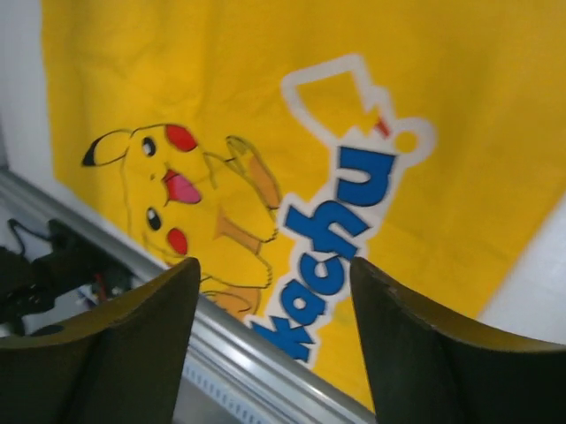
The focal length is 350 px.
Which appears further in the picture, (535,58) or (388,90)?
(388,90)

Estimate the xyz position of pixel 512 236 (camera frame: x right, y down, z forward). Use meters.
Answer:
(0.142, 0.013, 0.212)

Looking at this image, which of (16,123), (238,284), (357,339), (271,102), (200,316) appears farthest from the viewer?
(16,123)

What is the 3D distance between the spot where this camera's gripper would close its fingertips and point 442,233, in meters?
0.141

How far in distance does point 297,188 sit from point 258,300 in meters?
0.135

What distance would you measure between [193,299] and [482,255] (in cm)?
18.9

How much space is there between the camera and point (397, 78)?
22.1 centimetres

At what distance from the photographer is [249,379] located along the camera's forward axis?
407mm

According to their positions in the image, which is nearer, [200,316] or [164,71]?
[164,71]

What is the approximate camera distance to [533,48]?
18.0cm

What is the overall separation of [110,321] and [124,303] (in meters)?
0.014

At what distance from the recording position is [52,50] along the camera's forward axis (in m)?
0.417

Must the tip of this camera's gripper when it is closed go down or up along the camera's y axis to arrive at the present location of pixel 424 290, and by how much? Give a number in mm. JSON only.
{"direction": "down", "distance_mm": 36}

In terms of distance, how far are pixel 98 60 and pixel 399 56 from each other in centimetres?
32.5

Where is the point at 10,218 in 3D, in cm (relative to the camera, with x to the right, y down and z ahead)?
(-53.2, 0.7, 66.8)

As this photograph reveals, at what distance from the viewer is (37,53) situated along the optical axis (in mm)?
436

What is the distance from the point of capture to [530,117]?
0.190 metres

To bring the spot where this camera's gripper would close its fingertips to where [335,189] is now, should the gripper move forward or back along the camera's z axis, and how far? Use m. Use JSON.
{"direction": "forward", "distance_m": 0.119}

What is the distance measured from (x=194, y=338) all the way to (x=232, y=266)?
0.487ft

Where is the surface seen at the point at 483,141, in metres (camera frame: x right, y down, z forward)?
(0.120, -0.044, 0.205)

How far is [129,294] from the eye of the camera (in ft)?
0.326

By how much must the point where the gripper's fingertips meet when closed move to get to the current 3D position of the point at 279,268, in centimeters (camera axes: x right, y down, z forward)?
(0.0, 3.1, 17.7)

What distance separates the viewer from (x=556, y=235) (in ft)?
0.657

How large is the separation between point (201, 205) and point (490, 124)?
0.261 metres

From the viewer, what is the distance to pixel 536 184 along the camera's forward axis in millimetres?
197

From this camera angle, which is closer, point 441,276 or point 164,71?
point 441,276

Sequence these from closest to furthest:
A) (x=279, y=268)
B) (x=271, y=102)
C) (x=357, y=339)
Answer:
(x=271, y=102) < (x=357, y=339) < (x=279, y=268)
